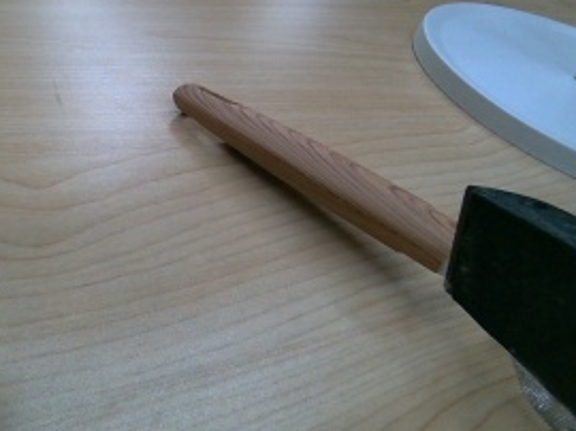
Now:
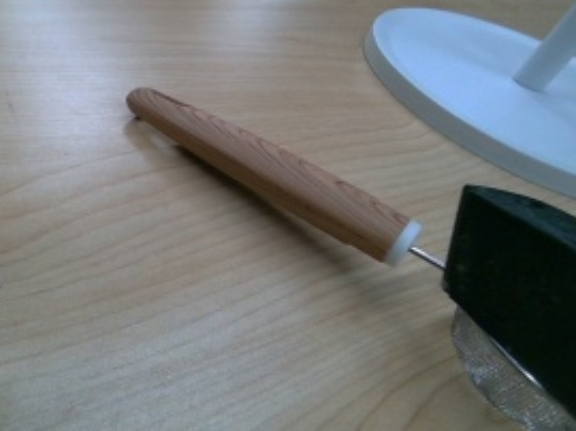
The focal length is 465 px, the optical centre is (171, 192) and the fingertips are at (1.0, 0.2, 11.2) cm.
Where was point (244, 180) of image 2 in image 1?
[291, 181]
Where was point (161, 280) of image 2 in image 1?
[205, 279]
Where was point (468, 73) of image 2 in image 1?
[527, 73]
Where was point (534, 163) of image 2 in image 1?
out of view
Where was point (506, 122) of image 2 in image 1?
[572, 126]
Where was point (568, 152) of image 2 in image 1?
out of view
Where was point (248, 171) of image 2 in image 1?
[296, 172]
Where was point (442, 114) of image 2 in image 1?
[502, 116]
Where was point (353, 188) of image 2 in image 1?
[407, 194]
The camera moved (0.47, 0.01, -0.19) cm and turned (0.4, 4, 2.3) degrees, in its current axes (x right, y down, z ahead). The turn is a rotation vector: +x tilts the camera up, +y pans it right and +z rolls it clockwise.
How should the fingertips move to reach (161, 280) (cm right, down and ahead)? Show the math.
In image 1: (205, 279)
Lens distortion: small, but the point shifts too little to triangulate reliably
Estimated depth ≈ 14.5 cm
Right of the camera = (x - centre x) × depth / focal length = (161 - 171) × 14.5 / 465 = -0.3 cm
Down from the camera = (y - centre y) × depth / focal length = (280 - 192) × 14.5 / 465 = 2.7 cm
Offset = (right, down, depth) - fingertips = (-0.3, 2.7, 14.5) - (1.0, 0.2, 11.2) = (-1.3, 2.5, 3.3) cm
Would the fingertips close on that exact spot? no
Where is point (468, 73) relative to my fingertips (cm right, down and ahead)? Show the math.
In image 1: (527, 73)
Lens distortion: small
Corrected for the turn = (527, 73) rotated by (-0.4, -4, -2.3) degrees = (473, 69)
Shift in x = 473 - 468 = 5 px, too small to triangulate
Estimated depth ≈ 29.2 cm
Right of the camera ≈ 18.9 cm
Down from the camera ≈ -7.5 cm
Offset = (right, down, depth) - fingertips = (18.9, -7.5, 29.2) - (1.0, 0.2, 11.2) = (17.9, -7.7, 18.0) cm
Would the fingertips close on that exact spot? no
